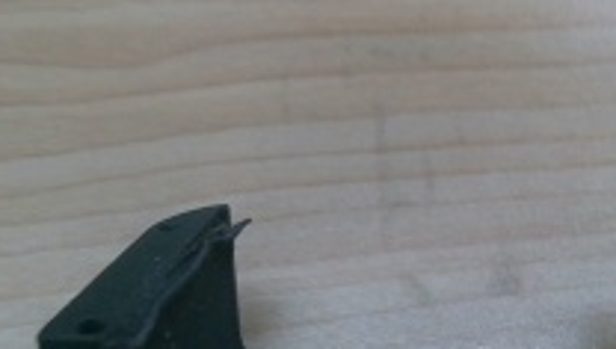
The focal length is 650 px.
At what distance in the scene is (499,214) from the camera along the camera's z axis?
12.3cm

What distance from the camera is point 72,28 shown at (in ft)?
0.500

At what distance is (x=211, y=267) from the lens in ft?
0.275

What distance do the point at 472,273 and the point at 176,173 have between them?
2.41 inches

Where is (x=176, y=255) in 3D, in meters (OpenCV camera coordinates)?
(-0.016, 0.010, 0.081)

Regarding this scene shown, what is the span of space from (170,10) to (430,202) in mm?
75

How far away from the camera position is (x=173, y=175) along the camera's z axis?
13.2 centimetres

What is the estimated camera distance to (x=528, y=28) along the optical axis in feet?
0.479

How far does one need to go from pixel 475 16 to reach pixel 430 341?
7.8cm

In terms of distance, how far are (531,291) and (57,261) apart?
0.288ft

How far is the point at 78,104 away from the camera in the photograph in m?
0.142

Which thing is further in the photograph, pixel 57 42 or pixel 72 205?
pixel 57 42

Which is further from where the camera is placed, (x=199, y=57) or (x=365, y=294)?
(x=199, y=57)

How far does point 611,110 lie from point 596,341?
0.172 feet

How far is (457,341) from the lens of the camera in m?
0.112

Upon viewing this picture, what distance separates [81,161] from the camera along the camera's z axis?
0.135 metres

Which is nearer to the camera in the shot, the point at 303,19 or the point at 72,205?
the point at 72,205

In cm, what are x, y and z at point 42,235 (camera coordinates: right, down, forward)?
(-4.9, 1.2, 12.7)

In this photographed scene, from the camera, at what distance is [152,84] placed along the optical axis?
14.3 centimetres

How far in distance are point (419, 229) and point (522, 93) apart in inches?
1.61

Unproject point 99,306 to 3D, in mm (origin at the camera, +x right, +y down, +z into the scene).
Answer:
(-22, 14, 71)
